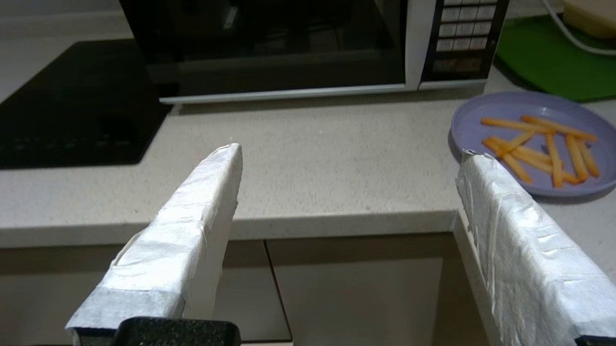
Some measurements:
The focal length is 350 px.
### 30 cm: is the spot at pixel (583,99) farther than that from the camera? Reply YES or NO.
YES.

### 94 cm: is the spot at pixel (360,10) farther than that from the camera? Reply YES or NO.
NO.

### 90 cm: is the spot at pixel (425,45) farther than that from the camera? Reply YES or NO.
NO.

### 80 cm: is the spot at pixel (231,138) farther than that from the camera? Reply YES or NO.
NO.

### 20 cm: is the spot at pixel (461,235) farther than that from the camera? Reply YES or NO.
YES.

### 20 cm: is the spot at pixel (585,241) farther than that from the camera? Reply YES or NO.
YES.

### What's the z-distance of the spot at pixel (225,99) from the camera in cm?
About 52.0 cm.

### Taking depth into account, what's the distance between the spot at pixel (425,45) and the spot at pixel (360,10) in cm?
About 9.4 cm.

